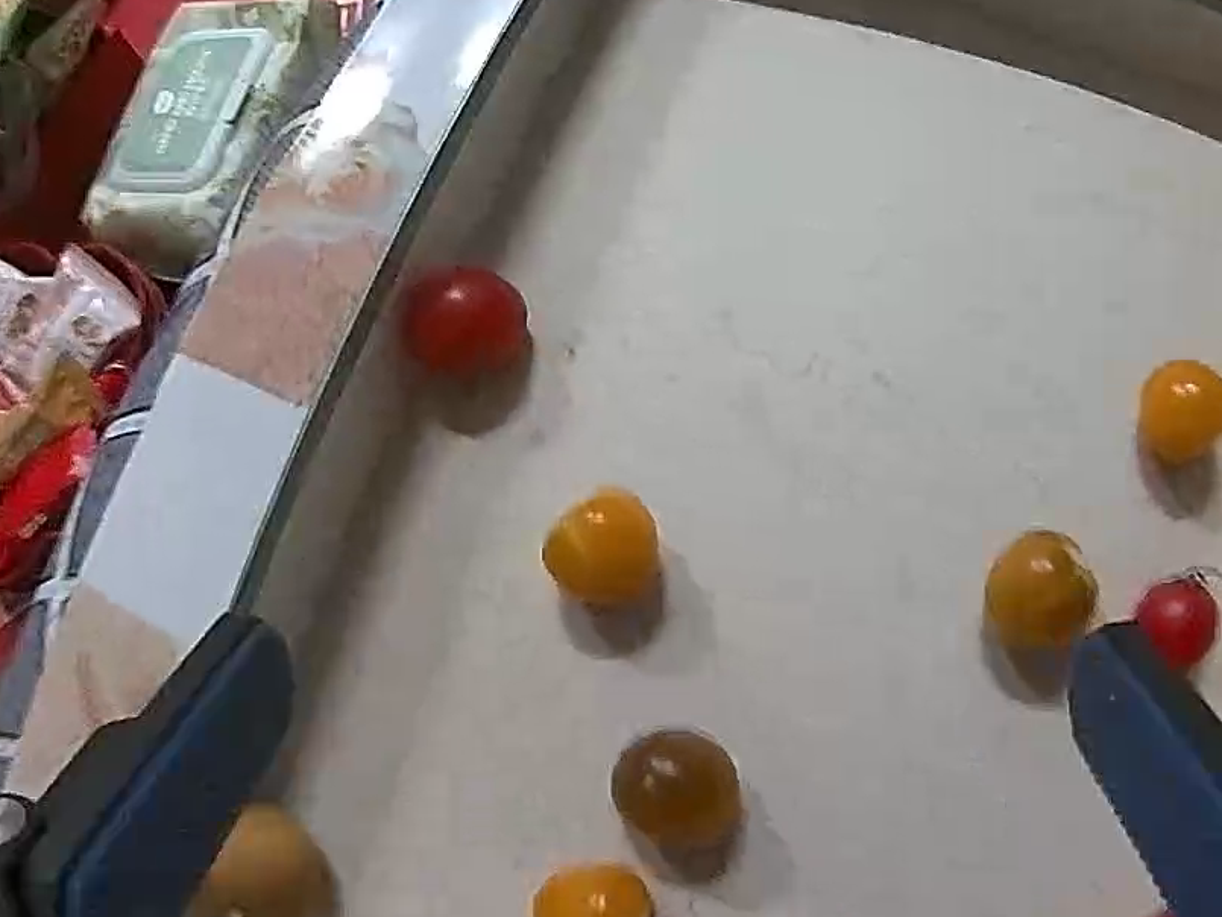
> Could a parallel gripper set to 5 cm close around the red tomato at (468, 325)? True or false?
true
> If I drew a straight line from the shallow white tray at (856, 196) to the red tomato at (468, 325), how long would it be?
9.4 cm
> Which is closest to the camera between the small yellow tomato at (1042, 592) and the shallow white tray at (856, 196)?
the small yellow tomato
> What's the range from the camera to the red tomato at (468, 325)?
18.8 cm
